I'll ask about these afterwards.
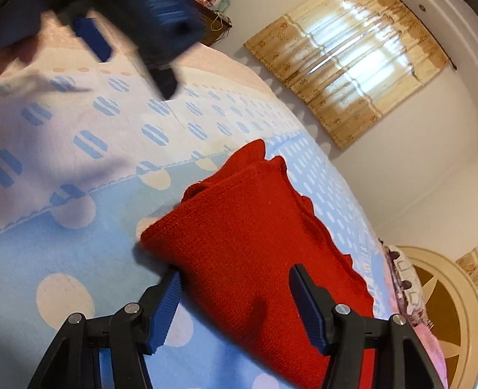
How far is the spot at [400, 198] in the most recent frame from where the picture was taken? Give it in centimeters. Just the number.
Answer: 174.6
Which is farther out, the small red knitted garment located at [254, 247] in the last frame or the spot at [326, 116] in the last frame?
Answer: spot at [326, 116] in the last frame
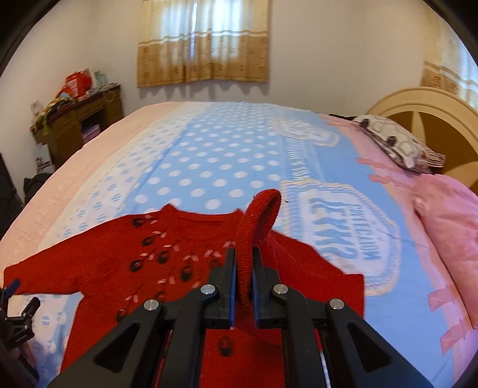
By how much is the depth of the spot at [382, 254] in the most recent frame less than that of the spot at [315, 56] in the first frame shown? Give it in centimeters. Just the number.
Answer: 130.8
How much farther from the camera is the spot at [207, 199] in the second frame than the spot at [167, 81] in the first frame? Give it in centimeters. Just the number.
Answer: 28.8
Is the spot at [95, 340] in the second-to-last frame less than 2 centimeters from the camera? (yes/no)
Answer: No
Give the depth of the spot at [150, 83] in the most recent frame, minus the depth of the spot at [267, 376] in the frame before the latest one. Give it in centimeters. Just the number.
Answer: 146.6
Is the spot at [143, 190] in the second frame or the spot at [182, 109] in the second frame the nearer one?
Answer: spot at [143, 190] in the second frame
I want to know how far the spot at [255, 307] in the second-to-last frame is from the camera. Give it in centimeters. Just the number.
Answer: 12.5
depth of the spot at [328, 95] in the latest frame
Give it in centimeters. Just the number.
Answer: 157.1
